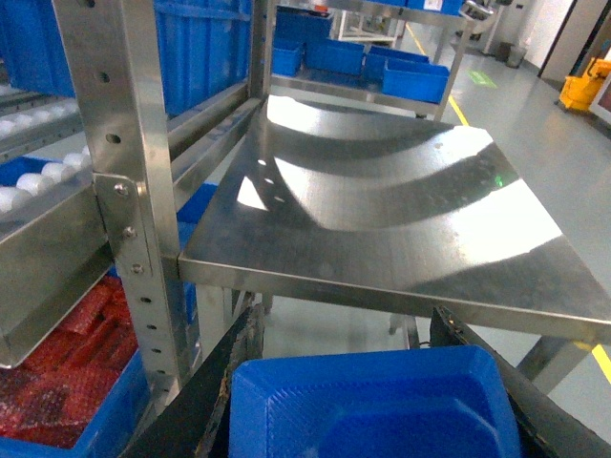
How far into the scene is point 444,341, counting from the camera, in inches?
3.2

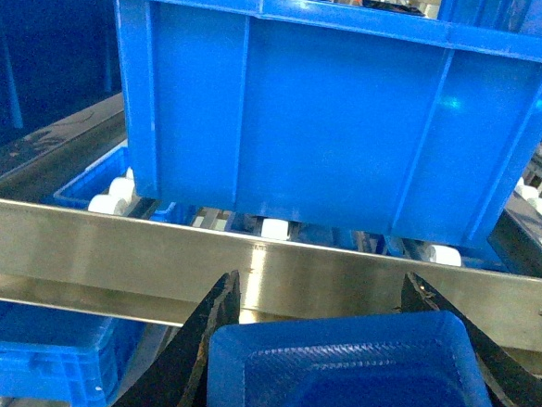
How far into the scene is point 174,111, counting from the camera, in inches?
10.8

